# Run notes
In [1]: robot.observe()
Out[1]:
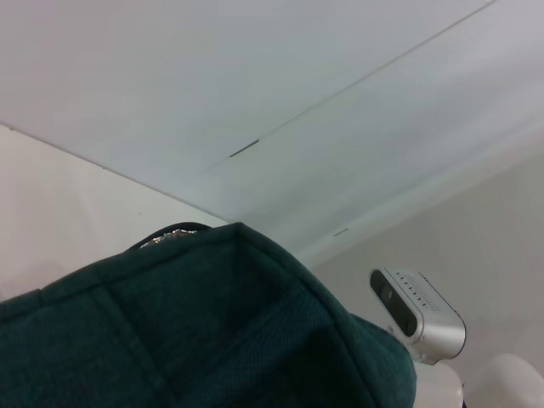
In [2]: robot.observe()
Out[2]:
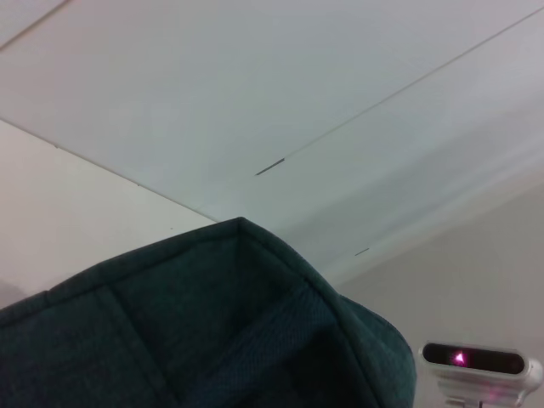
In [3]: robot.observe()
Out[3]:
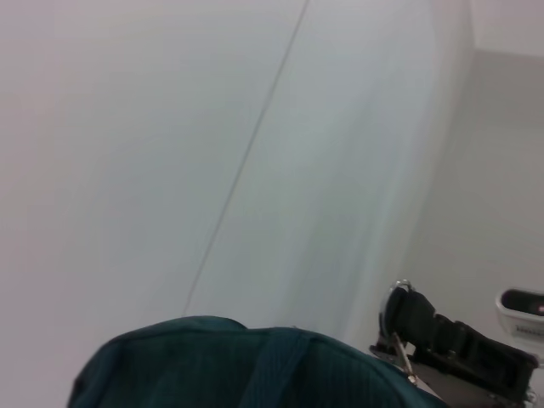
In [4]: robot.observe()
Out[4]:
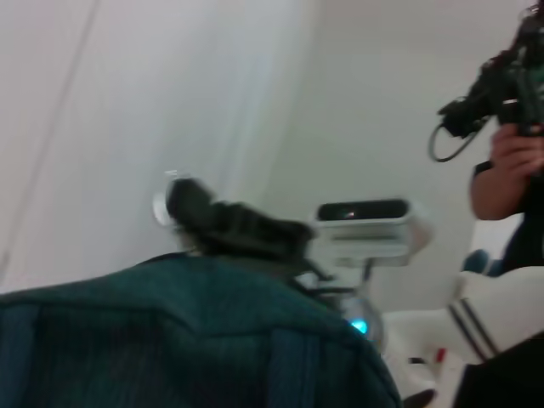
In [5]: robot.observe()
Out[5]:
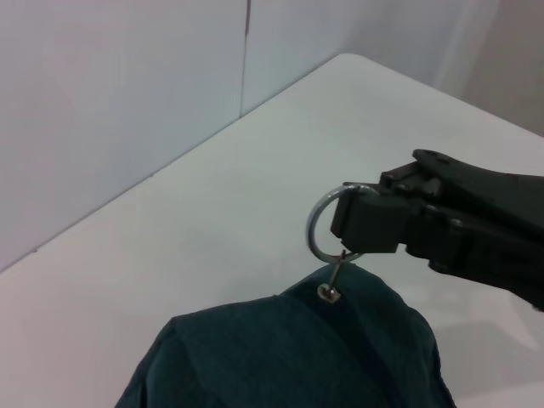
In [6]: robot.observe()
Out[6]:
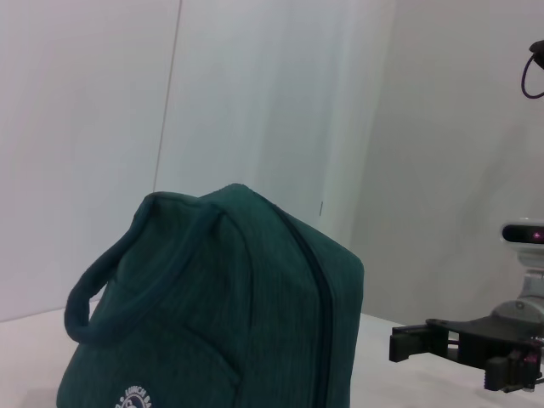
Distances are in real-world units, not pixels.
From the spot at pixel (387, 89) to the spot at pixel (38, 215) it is 1189 millimetres.
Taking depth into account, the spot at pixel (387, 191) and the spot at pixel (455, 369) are 934 millimetres apart.
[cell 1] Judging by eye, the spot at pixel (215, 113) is 542 millimetres from the camera.
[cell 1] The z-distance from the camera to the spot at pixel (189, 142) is 578 millimetres.
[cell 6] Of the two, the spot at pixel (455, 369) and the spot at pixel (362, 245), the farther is the spot at pixel (362, 245).
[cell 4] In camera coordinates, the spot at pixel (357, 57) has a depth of 1521 millimetres.
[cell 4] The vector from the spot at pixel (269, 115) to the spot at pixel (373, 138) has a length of 357 millimetres.
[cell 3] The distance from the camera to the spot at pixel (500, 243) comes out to 1414 millimetres.
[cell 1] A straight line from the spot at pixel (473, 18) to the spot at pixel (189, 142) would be 344 millimetres long.
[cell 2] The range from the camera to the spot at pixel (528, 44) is 644 millimetres.
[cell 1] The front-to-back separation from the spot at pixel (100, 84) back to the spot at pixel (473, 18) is 150 millimetres.
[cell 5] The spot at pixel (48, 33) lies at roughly 334 millimetres from the camera.
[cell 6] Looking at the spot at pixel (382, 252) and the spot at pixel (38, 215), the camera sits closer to the spot at pixel (38, 215).
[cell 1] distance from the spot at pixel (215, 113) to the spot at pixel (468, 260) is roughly 1101 millimetres
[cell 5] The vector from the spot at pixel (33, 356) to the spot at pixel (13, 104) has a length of 175 millimetres.
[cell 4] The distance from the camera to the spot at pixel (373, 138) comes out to 1486 millimetres.
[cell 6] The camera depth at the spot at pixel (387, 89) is 1535 millimetres.
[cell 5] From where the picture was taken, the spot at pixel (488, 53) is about 1153 millimetres away.
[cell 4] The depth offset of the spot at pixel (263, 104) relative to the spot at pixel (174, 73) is 444 millimetres.
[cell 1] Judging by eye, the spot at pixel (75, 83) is 418 millimetres from the camera.
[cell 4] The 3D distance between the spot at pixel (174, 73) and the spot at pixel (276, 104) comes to 569 millimetres.
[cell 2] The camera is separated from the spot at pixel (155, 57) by 416 millimetres.
